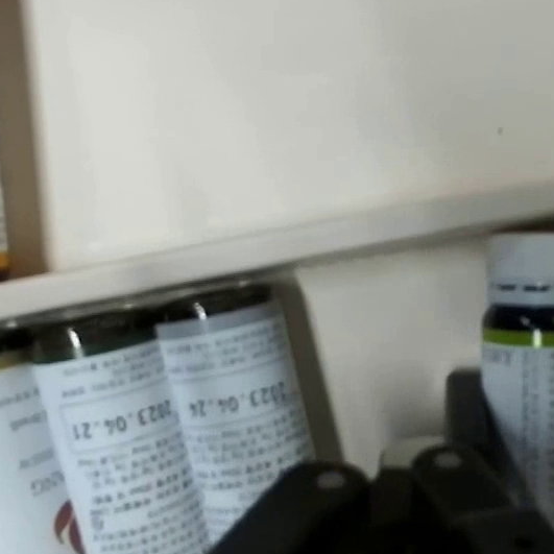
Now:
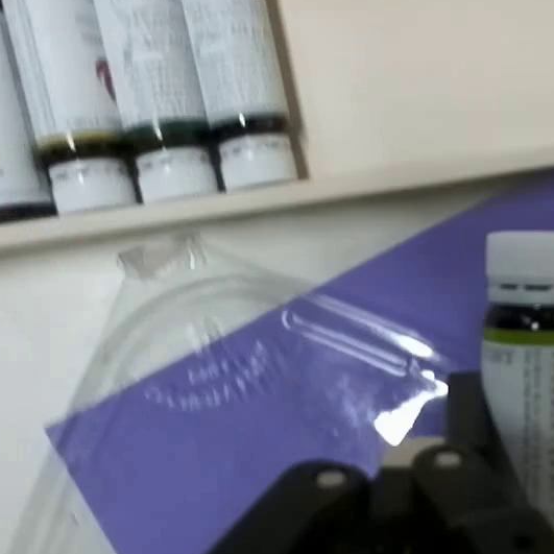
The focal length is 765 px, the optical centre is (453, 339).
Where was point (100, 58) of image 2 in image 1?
[65, 517]
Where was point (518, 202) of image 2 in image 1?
out of view
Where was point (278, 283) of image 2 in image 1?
out of view
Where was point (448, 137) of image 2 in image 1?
out of view
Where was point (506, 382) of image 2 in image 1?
moved
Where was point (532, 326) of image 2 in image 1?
moved
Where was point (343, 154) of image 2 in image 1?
out of view
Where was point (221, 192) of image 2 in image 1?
out of view
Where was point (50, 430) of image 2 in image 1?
out of view
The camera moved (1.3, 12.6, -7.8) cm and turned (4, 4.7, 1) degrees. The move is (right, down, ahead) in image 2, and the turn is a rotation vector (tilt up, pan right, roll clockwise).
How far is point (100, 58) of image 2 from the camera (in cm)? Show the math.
Same point in image 1: (65, 517)
Lens distortion: small
With the camera's turn undone = (65, 517) rotated by (-4, -4.7, -1) degrees = (-22, 592)
Parallax in y = 592 − 58 = 534 px
Pixels from centre = 592 − 339 = 253 px
Depth = (focal length × move down − pixels from centre × move ahead) ÷ parallax = (765 × 12.6 − 253 × (-7.8)) ÷ 534 = (9639 − (-1973.4)) ÷ 534 = 11612.4 ÷ 534 = 21.7 cm
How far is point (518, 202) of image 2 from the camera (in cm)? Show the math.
Same point in image 1: out of view, so can't triangulate
Estimated depth ≈ 25.7 cm
